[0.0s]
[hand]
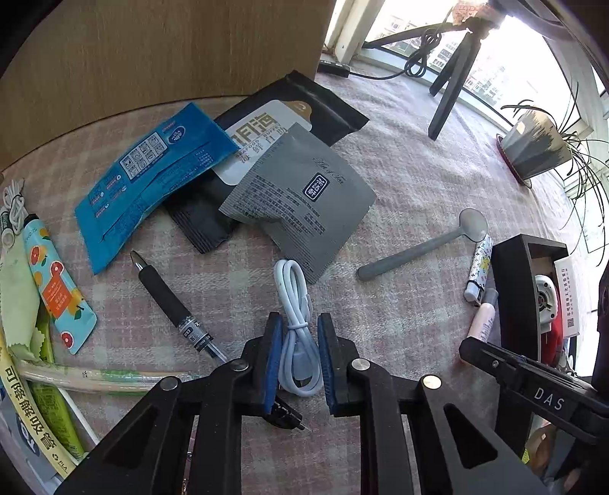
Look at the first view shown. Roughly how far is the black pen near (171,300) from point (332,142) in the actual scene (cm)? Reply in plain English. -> Approximately 13.8 centimetres.
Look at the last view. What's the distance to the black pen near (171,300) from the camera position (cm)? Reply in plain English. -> 10.8 centimetres, roughly.
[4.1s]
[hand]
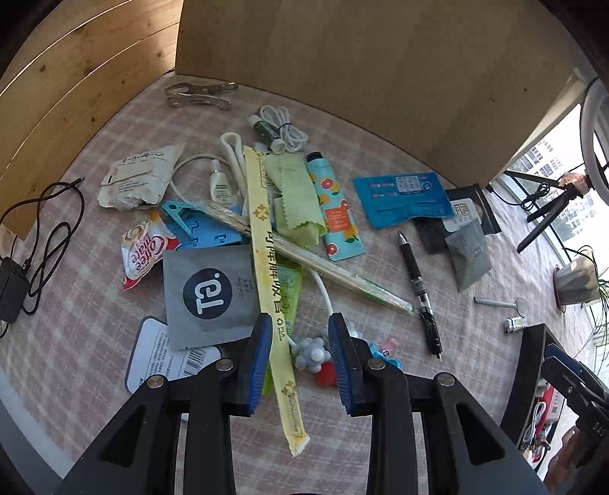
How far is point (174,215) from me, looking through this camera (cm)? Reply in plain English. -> About 16.7 centimetres.
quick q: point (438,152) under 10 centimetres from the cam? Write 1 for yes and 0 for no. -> 0
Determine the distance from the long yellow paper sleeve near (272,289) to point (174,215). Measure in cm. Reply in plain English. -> It comes to 10.2 centimetres.
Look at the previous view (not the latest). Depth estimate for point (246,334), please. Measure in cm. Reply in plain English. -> About 12.0 centimetres from the camera.
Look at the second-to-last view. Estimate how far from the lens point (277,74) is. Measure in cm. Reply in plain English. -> Somewhere near 15.4 centimetres.
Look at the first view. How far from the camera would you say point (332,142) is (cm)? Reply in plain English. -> 14.1 centimetres or so.
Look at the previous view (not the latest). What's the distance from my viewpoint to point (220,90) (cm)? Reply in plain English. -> That's 15.6 centimetres.
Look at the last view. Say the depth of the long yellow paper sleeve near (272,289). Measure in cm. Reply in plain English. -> 15.1 centimetres or so.
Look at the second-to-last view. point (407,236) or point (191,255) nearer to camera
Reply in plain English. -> Point (191,255), I think.
